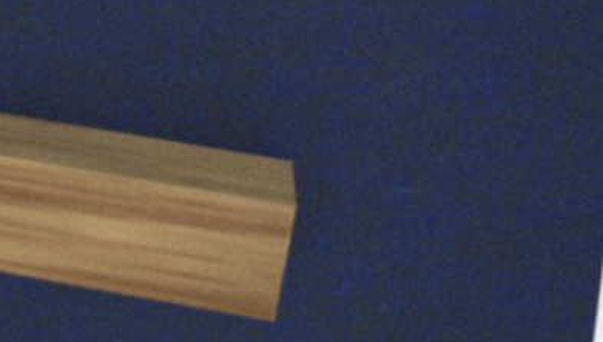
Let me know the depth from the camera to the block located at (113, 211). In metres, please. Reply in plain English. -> In this image, the depth of the block located at (113, 211) is roughly 0.209 metres.
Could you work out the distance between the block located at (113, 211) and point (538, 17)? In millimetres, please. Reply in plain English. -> The actual distance between the block located at (113, 211) and point (538, 17) is close to 142 millimetres.
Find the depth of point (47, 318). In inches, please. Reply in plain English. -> The z-distance from the camera to point (47, 318) is 10.5 inches.
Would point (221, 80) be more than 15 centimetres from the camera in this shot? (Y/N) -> Y.
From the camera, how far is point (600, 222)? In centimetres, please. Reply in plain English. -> The estimated depth of point (600, 222) from the camera is 26.0 centimetres.
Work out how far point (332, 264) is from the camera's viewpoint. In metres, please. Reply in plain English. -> The depth of point (332, 264) is 0.262 metres.
